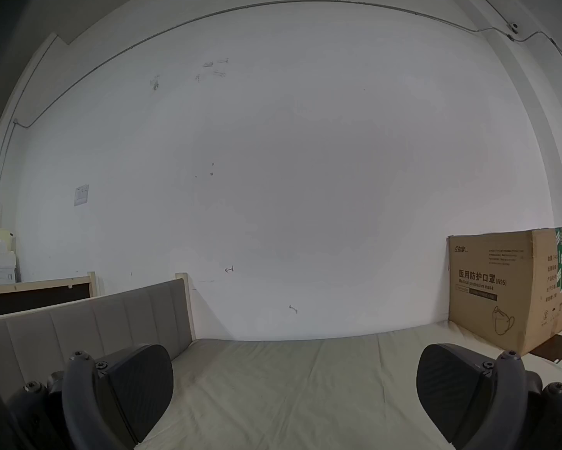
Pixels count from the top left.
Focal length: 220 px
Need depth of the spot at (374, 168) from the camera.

1116 mm

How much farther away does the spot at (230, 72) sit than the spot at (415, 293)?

272 mm

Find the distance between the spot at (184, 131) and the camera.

1278 mm

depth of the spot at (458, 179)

1045 mm

